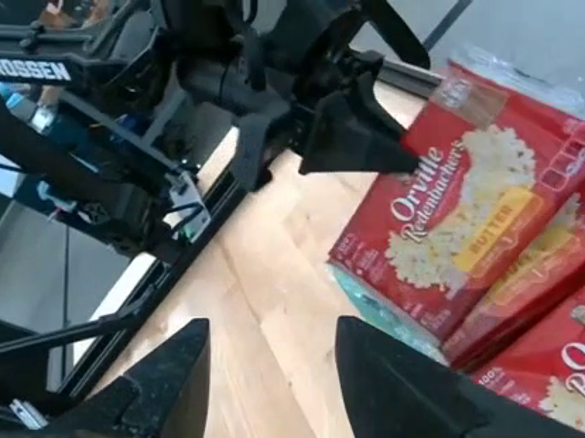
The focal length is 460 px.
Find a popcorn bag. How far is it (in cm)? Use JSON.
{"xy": [445, 223], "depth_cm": 31.2}
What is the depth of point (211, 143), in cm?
278.4
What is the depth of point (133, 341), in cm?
75.3
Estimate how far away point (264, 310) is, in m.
0.531
